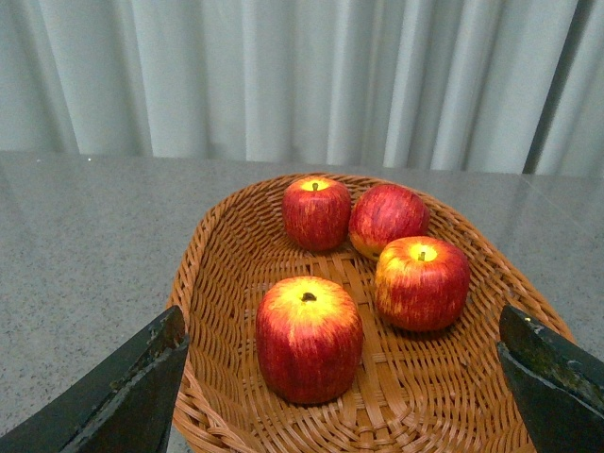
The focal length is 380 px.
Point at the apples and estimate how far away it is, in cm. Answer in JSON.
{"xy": [310, 338], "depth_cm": 20.9}
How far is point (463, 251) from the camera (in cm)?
32.0
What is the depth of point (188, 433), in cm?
16.0
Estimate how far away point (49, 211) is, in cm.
47.7
